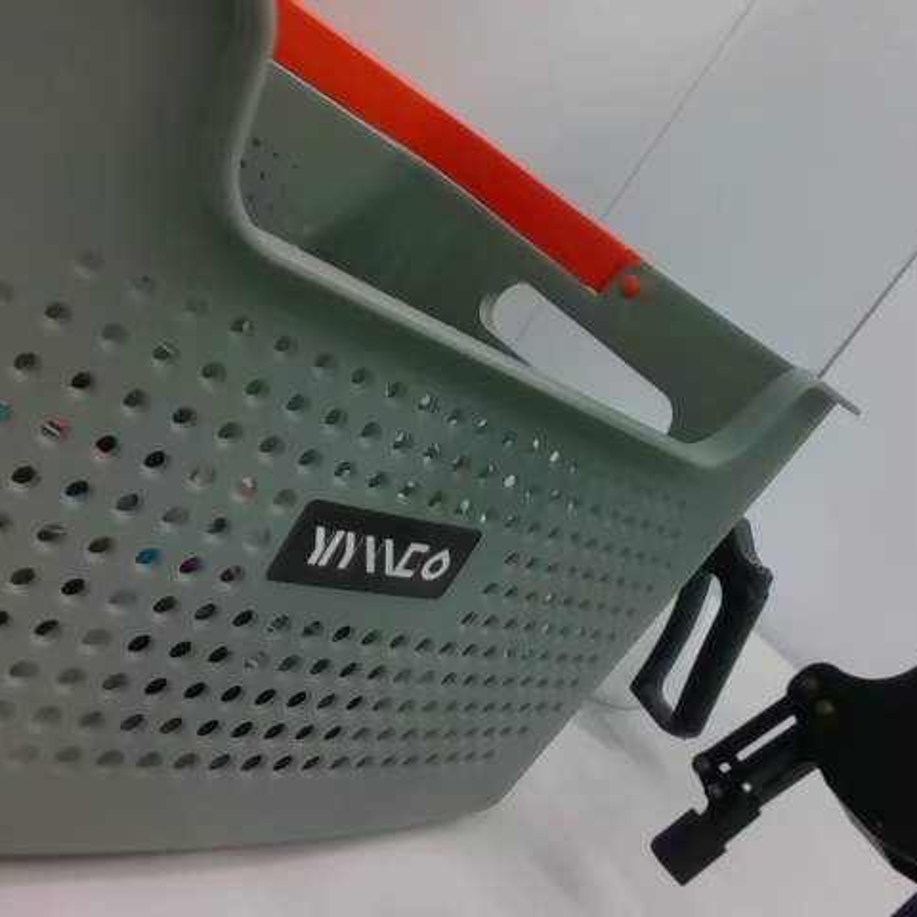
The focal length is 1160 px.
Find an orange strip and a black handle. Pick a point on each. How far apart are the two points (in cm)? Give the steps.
Orange strip: at (312, 52), depth ≈ 46.2 cm
Black handle: at (744, 577), depth ≈ 54.0 cm
Gap across the image ≈ 28.5 cm
Depth gap = 54.0 − 46.2 = 7.8 cm
Total distance = √(gap across the image² + depth gap²) = √(28.5² + 7.8²) = 29.5 cm
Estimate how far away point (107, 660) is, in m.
0.237
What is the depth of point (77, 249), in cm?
18.2
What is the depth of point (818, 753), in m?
0.366
